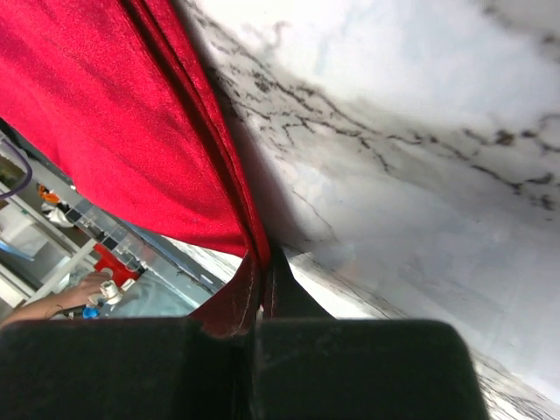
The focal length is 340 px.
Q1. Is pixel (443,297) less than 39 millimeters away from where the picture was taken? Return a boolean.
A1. false

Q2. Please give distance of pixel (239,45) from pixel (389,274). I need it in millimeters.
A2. It's about 75 millimeters.

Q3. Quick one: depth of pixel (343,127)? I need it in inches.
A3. I'd estimate 2.6 inches.

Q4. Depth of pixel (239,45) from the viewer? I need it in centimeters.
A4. 6.5 centimeters.

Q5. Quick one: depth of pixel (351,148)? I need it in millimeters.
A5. 69 millimeters or so.

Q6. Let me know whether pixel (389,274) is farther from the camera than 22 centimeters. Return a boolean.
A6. false

